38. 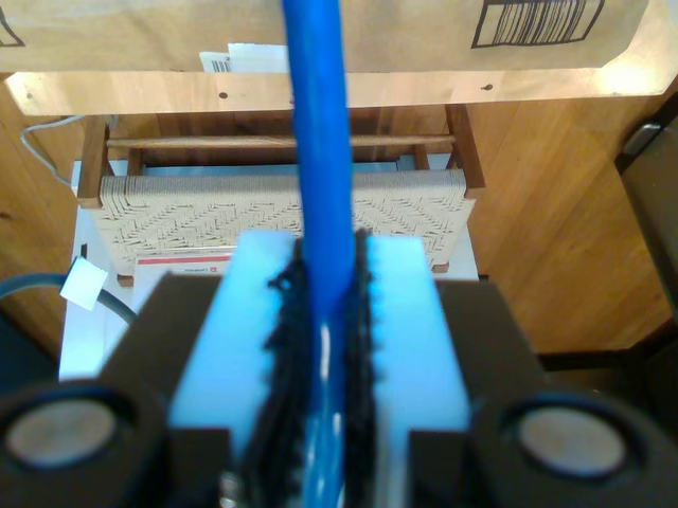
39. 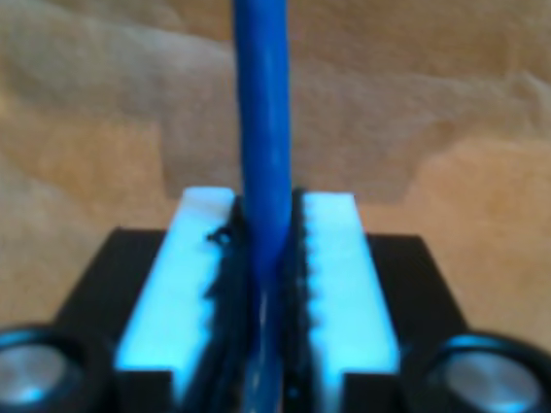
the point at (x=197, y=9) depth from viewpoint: 0.08 m.
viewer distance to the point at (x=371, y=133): 0.09 m.
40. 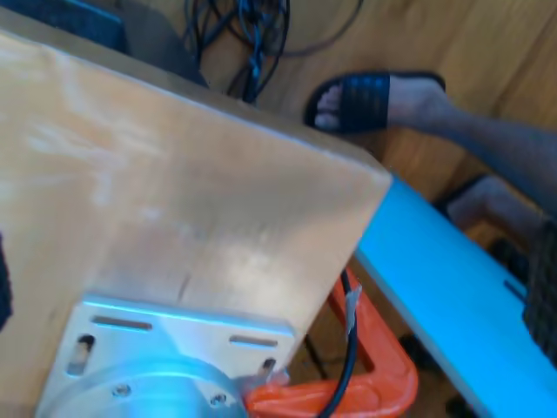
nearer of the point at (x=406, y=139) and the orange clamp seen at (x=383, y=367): The orange clamp seen at (x=383, y=367).
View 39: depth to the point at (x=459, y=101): 0.09 m.
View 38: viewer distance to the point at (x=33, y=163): 1.74 m.
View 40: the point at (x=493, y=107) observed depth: 1.28 m.
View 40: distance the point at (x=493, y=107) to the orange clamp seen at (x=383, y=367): 1.10 m.
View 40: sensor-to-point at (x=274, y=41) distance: 1.04 m.
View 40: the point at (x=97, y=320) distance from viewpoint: 0.27 m.
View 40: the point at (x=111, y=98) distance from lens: 0.23 m.
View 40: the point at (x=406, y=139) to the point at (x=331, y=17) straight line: 0.36 m.
